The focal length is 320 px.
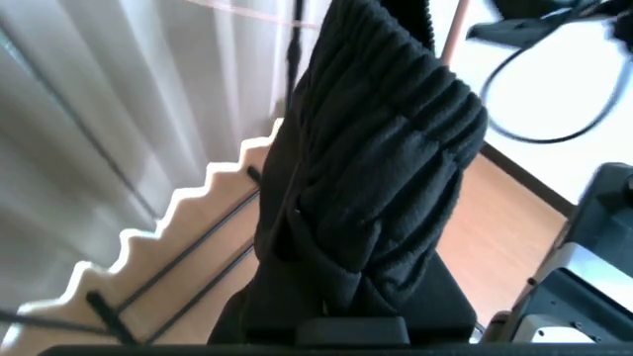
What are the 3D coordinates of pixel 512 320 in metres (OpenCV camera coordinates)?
(0.287, 0.206, 0.459)

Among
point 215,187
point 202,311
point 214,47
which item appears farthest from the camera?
point 215,187

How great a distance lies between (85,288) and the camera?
1205 millimetres

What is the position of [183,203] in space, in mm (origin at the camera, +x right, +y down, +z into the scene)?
(-570, 112, 1422)

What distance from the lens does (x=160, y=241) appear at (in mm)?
1329

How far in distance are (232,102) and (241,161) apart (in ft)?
1.189

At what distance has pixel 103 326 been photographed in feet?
3.755

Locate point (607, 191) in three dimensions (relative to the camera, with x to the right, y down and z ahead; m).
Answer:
(0.492, 0.023, 0.534)

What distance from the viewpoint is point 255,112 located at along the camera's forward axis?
140.8 cm

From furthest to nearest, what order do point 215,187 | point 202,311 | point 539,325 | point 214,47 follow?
1. point 215,187
2. point 202,311
3. point 214,47
4. point 539,325

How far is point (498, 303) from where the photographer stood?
4.471ft

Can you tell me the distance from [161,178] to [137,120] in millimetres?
327

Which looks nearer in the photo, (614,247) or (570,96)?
(614,247)

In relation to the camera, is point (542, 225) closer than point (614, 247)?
No

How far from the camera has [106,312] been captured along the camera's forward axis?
1.158 m

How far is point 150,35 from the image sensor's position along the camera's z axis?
0.779 meters

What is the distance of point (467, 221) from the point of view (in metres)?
1.559

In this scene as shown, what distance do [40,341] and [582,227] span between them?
5.154 feet

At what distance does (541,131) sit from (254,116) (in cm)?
131.0

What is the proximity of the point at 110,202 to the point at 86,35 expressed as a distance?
0.540m

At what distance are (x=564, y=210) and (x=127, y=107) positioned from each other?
192.8 centimetres

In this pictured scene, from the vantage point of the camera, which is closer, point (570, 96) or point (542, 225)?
point (570, 96)

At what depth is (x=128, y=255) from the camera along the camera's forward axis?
1.284 metres
